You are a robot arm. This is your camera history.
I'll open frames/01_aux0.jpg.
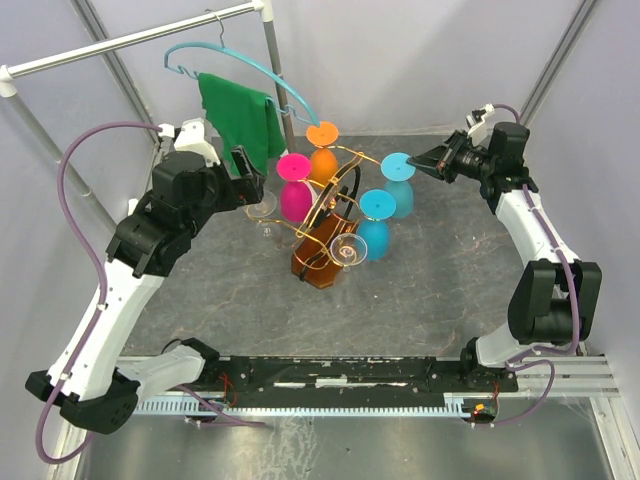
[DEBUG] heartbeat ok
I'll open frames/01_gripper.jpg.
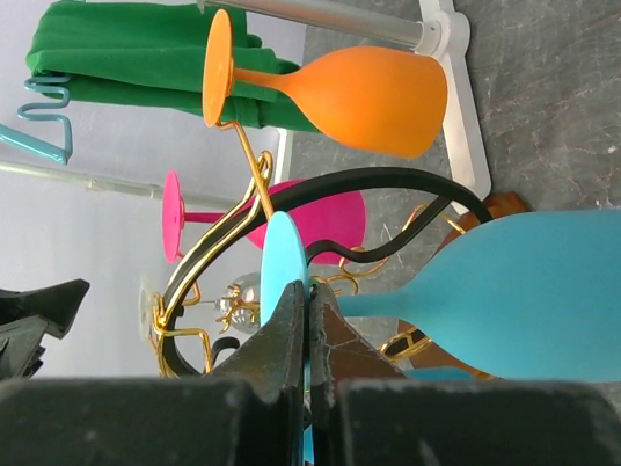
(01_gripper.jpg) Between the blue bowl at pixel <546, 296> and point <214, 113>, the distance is 23 cm.
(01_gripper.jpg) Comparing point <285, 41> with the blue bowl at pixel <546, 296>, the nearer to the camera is the blue bowl at pixel <546, 296>.
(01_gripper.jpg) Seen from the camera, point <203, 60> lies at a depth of 46 cm.
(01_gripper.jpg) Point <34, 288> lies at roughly 80 cm from the camera.
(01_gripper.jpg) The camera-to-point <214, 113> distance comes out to 30 cm.
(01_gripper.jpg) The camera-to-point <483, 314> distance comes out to 14 cm.
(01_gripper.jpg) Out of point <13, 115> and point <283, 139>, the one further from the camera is point <283, 139>.
